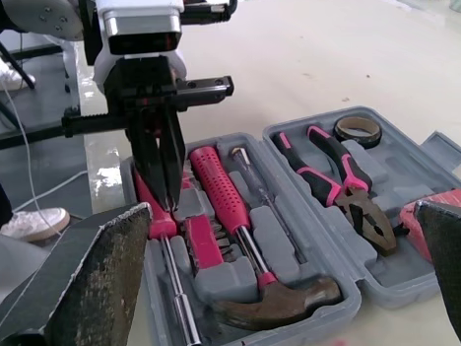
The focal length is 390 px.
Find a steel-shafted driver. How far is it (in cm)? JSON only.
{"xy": [179, 298], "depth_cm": 23.2}
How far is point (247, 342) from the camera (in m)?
0.206
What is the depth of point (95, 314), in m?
0.067
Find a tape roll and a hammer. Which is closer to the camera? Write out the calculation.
Tape roll: pixel (358, 131), depth ~ 35.8 cm
Hammer: pixel (237, 235), depth ~ 26.8 cm
Depths: 26.8 < 35.8
Closer to the camera: hammer
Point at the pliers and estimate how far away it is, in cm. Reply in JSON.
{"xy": [358, 207], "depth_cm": 26.4}
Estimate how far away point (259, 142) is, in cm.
34.2
